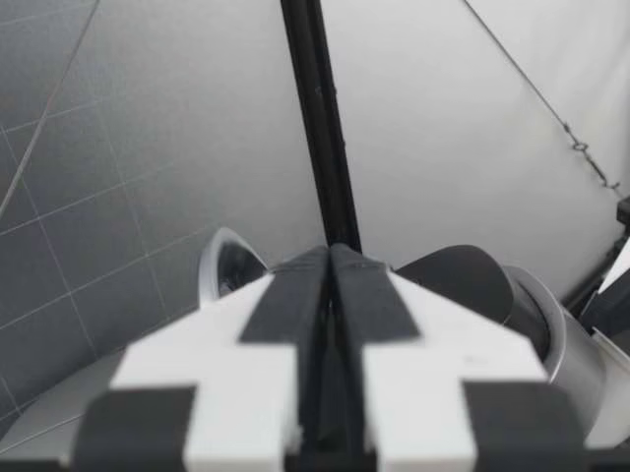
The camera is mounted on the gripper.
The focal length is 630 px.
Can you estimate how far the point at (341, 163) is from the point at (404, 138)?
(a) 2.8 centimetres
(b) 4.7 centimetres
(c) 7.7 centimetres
c
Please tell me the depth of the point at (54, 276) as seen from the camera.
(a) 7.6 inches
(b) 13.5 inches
b
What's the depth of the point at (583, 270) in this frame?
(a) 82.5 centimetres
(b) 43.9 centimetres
a
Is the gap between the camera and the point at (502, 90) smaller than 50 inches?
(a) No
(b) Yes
b
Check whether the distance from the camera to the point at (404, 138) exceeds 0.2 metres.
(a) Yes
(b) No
a
